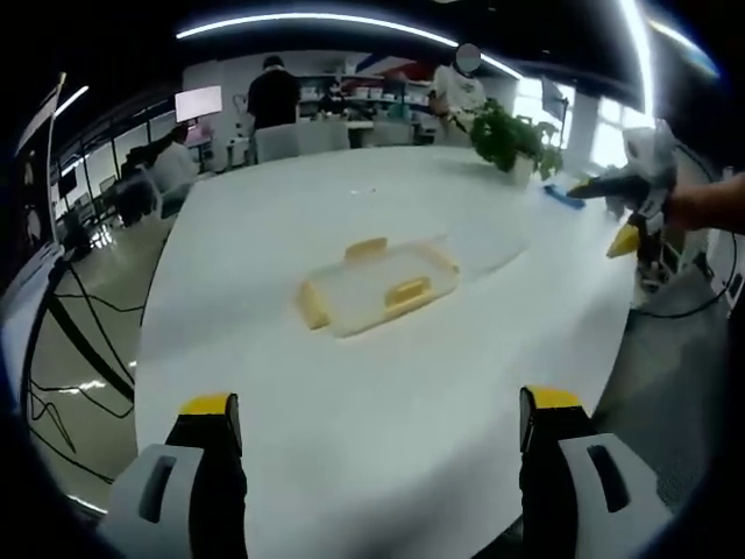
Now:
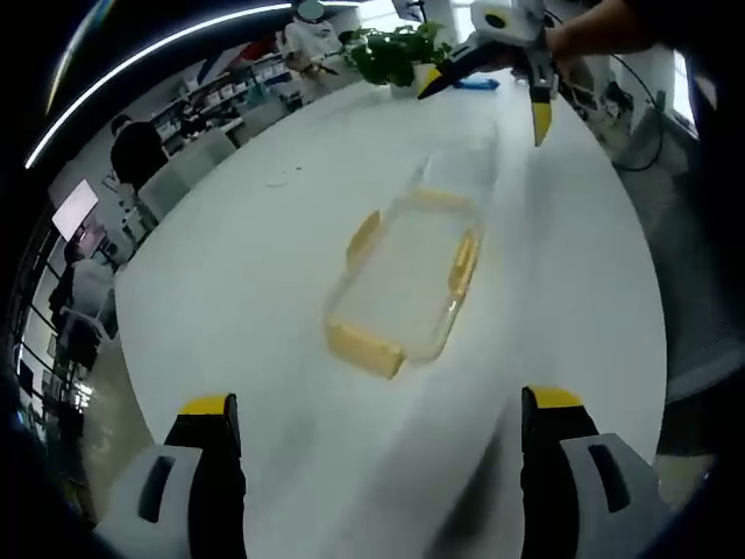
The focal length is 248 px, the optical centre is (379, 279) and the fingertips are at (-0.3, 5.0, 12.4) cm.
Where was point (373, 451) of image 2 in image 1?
[272, 365]
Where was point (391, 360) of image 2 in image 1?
[317, 317]
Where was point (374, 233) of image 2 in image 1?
[376, 252]
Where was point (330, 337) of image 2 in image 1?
[301, 292]
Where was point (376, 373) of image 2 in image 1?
[307, 323]
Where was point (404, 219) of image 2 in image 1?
[403, 257]
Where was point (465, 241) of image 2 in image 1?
[417, 281]
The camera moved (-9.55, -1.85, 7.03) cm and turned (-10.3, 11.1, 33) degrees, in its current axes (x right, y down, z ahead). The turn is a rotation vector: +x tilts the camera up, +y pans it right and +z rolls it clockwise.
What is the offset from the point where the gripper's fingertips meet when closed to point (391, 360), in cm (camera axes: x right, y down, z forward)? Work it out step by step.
In image 1: (317, 317)
Lens distortion: small
Without the rotation = (317, 317) rotated by (10.3, -11.1, -33) degrees = (288, 318)
Disparity in x = 288 - 391 = -103 px
Pixels from centre = 288 - 379 = -91 px
Depth = (focal length * move right - pixels from centre * move ahead) / disparity = (248 * (-9.55) - (-91) * 7.03) / (-103) = (-2368.4 - (-639.73)) / (-103) = -1728.67 / (-103) = 16.8 cm
Right of the camera ≈ 0.8 cm
Down from the camera ≈ 5.7 cm
From the fingertips = (right, down, depth) - fingertips = (0.8, 5.7, 16.8) - (-0.3, 5.0, 12.4) = (1.1, 0.7, 4.4) cm
Between the fingers? no
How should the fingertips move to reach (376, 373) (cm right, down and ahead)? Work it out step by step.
In image 1: (307, 323)
Lens distortion: small
Without the rotation = (307, 323) rotated by (10.3, -11.1, -33) degrees = (282, 329)
Disparity in x = 282 - 376 = -94 px
Pixels from centre = 282 - 379 = -97 px
Depth = (focal length * move right - pixels from centre * move ahead) / disparity = (248 * (-9.55) - (-97) * 7.03) / (-94) = (-2368.4 - (-681.91)) / (-94) = -1686.49 / (-94) = 17.9 cm
Right of the camera ≈ -0.2 cm
Down from the camera ≈ 7.2 cm
From the fingertips = (right, down, depth) - fingertips = (-0.2, 7.2, 17.9) - (-0.3, 5.0, 12.4) = (0.1, 2.2, 5.5) cm
Between the fingers? no
